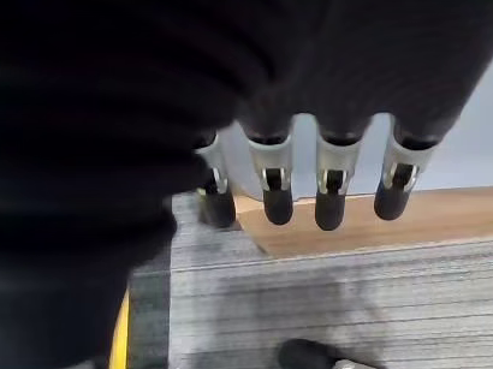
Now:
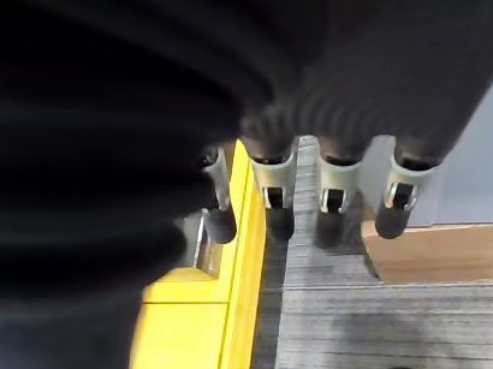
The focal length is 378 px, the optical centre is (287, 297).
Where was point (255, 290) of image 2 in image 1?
hidden
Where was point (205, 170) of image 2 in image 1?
on the gripper
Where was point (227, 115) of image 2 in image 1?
on the gripper
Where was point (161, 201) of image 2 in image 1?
on the gripper
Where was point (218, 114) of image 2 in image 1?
on the gripper
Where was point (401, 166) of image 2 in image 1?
on the gripper
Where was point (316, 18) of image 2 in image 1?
on the gripper
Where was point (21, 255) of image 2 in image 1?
on the gripper
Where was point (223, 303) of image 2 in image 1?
hidden
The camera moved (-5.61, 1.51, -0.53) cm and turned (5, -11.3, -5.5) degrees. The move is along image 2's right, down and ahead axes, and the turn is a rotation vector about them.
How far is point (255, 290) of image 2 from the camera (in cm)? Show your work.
In image 1: hidden, so can't triangulate
Depth by eye: about 45.8 cm
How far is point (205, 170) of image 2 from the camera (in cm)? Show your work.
In image 1: it moves with the camera, so can't triangulate
Depth by eye: about 7.4 cm
